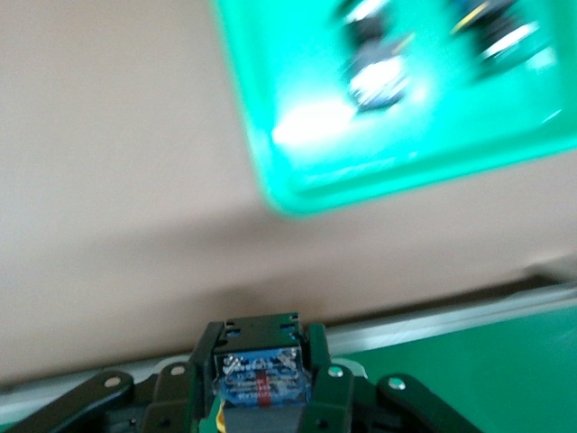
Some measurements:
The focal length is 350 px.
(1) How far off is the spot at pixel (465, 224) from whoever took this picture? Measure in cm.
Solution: 28.0 cm.
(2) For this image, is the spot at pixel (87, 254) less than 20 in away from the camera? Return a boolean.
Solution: True
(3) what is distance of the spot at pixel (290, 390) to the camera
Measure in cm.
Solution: 13.8 cm.
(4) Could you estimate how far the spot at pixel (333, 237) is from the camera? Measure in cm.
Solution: 28.2 cm.
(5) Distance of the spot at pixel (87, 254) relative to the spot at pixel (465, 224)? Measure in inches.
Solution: 12.2 in.
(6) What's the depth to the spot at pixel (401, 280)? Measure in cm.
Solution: 28.6 cm.
